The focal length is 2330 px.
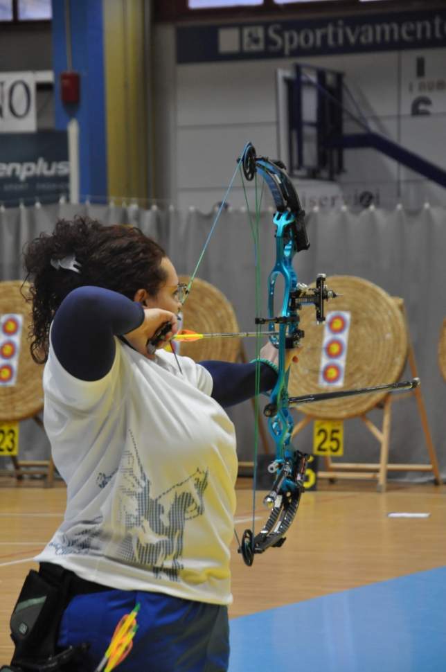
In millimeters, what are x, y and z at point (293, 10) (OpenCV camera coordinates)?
(535, -2480, 17766)

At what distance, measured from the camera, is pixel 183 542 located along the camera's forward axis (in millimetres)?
2715

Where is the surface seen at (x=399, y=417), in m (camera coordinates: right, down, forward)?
(0.83, 0.38, 10.90)

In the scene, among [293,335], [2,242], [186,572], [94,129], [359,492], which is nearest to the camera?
[186,572]

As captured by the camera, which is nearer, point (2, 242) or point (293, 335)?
point (293, 335)

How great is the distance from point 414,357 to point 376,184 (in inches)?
281

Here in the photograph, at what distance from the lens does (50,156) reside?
1574 cm

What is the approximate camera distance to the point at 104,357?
2.60m

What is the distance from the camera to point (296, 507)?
3.83 metres

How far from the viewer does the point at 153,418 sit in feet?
8.91

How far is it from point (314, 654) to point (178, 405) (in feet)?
6.15

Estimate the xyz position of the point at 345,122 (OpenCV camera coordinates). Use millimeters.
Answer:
(944, -1641, 17922)

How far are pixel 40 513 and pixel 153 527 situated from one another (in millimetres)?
6195

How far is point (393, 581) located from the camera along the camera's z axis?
6.00 meters

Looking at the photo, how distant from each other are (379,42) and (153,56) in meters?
1.80

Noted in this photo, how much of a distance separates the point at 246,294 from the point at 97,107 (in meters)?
4.77

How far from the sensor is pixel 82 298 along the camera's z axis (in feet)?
8.34

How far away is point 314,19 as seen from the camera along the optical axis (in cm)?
1755

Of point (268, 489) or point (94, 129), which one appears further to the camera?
point (94, 129)

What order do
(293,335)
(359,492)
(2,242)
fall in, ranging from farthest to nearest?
(2,242), (359,492), (293,335)

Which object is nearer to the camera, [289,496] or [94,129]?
[289,496]

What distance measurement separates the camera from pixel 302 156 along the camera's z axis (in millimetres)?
17719

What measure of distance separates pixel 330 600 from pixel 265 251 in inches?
237
